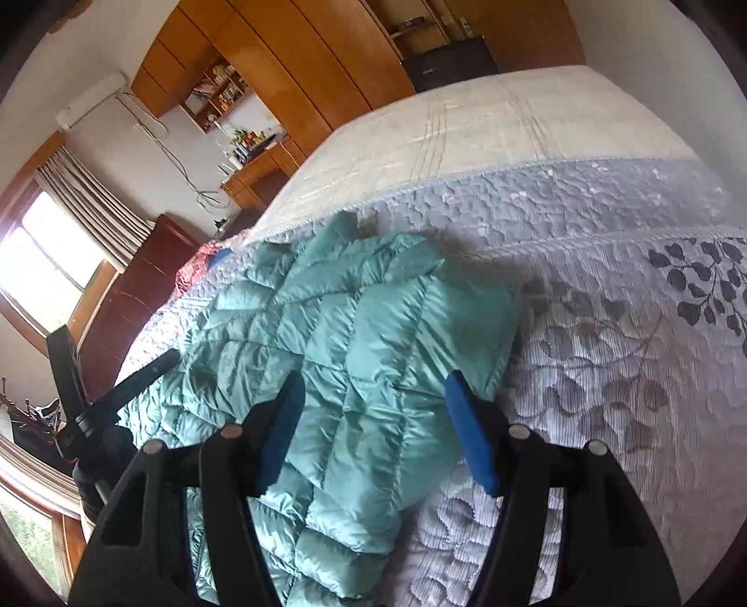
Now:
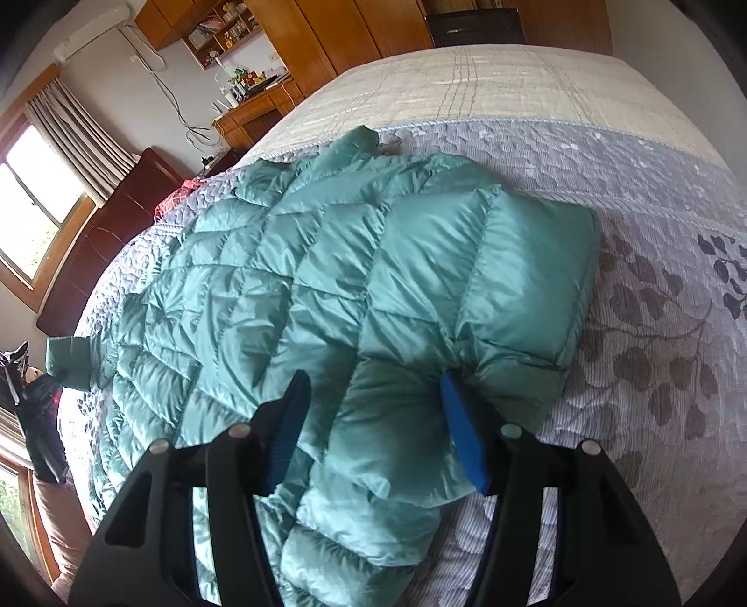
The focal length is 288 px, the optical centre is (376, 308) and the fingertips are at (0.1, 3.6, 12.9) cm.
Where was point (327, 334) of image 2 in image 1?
[324, 397]
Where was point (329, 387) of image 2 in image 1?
[324, 437]
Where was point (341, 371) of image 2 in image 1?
[332, 423]
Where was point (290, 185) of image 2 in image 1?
[290, 269]
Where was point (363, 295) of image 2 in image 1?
[345, 366]
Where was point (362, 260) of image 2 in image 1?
[342, 339]
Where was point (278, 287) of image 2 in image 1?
[293, 363]
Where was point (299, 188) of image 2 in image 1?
[296, 273]
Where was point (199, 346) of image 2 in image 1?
[235, 407]
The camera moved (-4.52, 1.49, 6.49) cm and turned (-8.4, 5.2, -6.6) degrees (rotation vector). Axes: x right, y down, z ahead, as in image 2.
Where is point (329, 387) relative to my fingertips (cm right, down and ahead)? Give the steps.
Match in image 1: (324, 437)
Lens distortion: too large to triangulate
Depth ≈ 13.4 cm
Right of the camera ≈ -2.3 cm
Down from the camera ≈ 3.8 cm
Offset = (right, down, depth) - fingertips = (-2.3, 3.8, 13.4) - (0.1, 3.6, 12.9) = (-2.4, 0.2, 0.5) cm
Between the fingers? maybe
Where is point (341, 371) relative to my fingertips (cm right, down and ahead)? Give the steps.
Match in image 1: (332, 423)
Lens distortion: too large to triangulate
Depth ≈ 13.8 cm
Right of the camera = (x - centre x) · depth / focal length = (341 - 376) · 13.8 / 288 = -1.7 cm
Down from the camera = (y - centre y) · depth / focal length = (371 - 308) · 13.8 / 288 = 3.0 cm
Offset = (right, down, depth) - fingertips = (-1.7, 3.0, 13.8) - (0.1, 3.6, 12.9) = (-1.8, -0.6, 0.9) cm
Between the fingers? maybe
